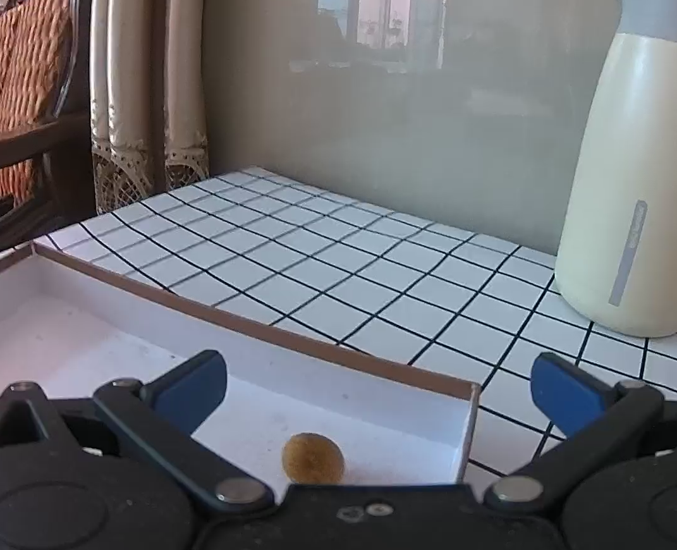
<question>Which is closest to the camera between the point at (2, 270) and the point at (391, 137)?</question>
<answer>the point at (2, 270)</answer>
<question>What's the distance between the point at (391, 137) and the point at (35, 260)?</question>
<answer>38.3 centimetres</answer>
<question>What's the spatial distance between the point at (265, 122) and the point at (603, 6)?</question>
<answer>44.8 centimetres</answer>
